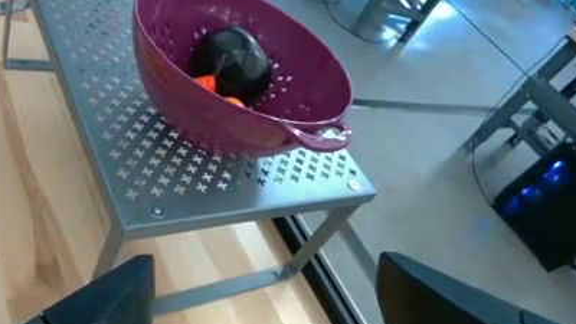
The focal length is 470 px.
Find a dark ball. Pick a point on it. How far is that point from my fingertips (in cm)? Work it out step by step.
Where the fingertips would meet: pixel (280, 280), depth ~ 10.9 cm
Dark ball: pixel (234, 58), depth ~ 31.0 cm
Ahead = object depth - fingertip depth = 31.0 - 10.9 = 20.1 cm
Right of the fingertips ~ -1.1 cm
Down from the fingertips ~ -11.2 cm
Total distance = sqrt(ahead**2 + right**2 + down**2) = sqrt(20.1**2 + (-1.1)**2 + (-11.2)**2) = 23.0 cm
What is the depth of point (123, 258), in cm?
40.6
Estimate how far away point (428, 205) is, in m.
2.28
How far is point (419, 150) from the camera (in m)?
2.59
